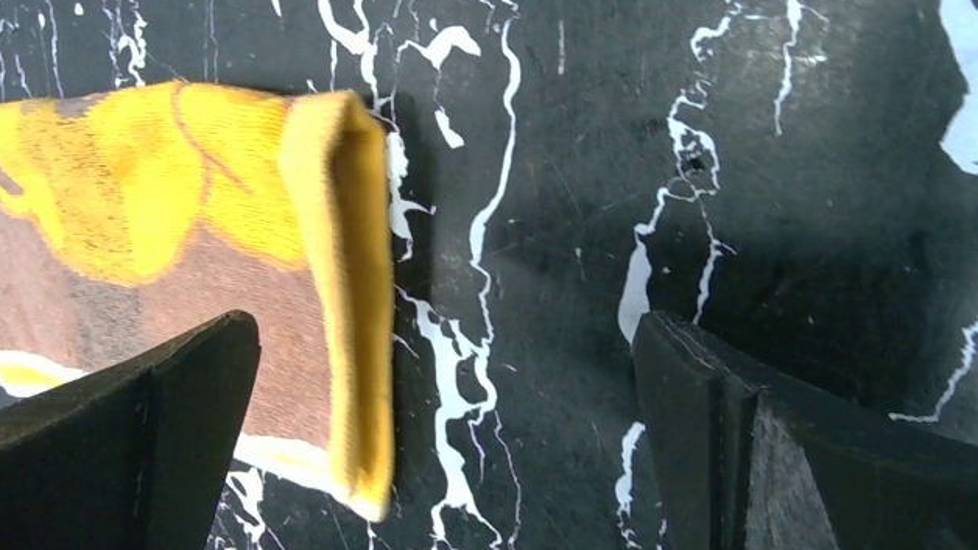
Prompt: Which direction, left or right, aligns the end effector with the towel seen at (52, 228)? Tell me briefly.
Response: Left, I think.

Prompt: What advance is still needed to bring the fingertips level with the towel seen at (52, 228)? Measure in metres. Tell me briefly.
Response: 0.094 metres along the approach axis.

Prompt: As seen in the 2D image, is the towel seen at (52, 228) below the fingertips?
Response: No.

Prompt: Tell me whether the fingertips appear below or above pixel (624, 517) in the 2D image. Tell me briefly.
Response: In the 2D image, the fingertips are above pixel (624, 517).

